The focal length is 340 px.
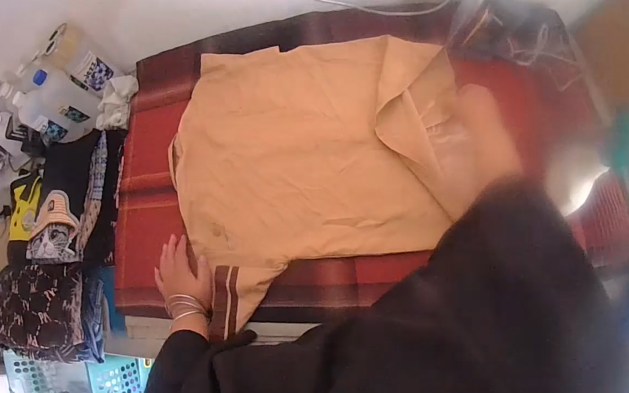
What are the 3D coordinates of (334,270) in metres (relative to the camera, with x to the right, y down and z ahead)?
(0.030, 0.114, 0.515)

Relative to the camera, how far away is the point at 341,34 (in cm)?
61.8

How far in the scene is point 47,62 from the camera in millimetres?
516

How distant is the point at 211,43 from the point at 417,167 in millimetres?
526

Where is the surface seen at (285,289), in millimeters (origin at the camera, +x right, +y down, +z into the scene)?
(-46, 145, 516)

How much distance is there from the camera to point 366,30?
0.614 m

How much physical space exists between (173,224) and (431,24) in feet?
2.080

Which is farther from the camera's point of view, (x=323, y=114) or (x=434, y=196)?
(x=323, y=114)

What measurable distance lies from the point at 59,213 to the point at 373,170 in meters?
0.609

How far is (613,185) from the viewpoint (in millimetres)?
448

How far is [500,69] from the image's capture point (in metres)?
0.537

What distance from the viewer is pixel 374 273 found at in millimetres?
507

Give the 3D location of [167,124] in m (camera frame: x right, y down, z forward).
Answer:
(-0.310, -0.154, 0.655)

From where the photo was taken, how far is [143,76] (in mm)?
704

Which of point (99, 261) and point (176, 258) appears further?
point (99, 261)

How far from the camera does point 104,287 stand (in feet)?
1.918

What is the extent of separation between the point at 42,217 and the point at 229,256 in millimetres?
441

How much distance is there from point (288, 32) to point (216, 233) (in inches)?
16.90

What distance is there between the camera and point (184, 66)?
0.688 meters

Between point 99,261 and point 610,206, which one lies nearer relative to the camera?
point 610,206

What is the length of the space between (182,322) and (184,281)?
0.229 ft
